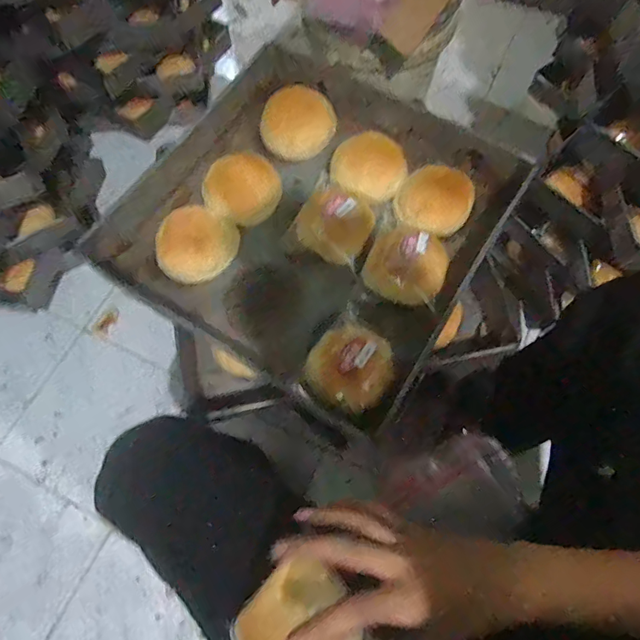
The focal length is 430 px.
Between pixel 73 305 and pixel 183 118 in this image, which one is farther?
pixel 183 118

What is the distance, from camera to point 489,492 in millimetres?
475

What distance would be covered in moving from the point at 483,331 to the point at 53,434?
32.71 inches

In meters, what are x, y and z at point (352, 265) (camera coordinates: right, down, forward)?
(0.039, -0.066, 0.517)

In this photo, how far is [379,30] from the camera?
0.69 meters

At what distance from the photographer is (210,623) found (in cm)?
37.8

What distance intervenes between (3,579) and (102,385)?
36.7 centimetres

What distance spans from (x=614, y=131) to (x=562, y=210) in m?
0.15

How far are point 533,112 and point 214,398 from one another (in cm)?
122.7

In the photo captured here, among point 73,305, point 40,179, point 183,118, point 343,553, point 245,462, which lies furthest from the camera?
point 183,118

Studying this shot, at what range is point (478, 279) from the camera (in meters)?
0.58

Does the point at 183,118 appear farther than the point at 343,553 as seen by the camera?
Yes

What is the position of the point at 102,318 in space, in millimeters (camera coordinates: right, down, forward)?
(-473, -4, 935)

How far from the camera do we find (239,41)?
1254 mm

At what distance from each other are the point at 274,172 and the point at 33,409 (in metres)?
0.72

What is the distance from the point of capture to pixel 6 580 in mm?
763

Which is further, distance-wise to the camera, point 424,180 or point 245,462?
point 424,180

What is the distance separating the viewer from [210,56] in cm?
109.7

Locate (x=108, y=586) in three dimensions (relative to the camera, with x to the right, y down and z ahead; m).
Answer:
(-0.374, 0.471, 0.758)

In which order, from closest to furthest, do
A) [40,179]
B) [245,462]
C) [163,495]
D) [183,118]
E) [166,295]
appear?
[163,495] < [245,462] < [166,295] < [40,179] < [183,118]

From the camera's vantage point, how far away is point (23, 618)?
0.73m

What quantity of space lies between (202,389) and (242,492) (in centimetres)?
12.1

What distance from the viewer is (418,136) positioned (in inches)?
23.42
